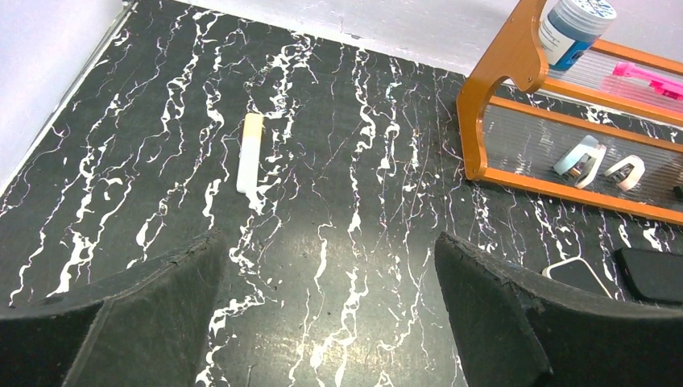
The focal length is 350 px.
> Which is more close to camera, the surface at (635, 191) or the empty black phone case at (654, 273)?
empty black phone case at (654, 273)
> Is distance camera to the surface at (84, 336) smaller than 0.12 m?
Yep
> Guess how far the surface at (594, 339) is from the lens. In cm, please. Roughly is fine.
6
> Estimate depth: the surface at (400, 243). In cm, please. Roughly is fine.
44
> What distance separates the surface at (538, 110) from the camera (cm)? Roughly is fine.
62
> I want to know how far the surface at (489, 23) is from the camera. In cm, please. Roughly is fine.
59
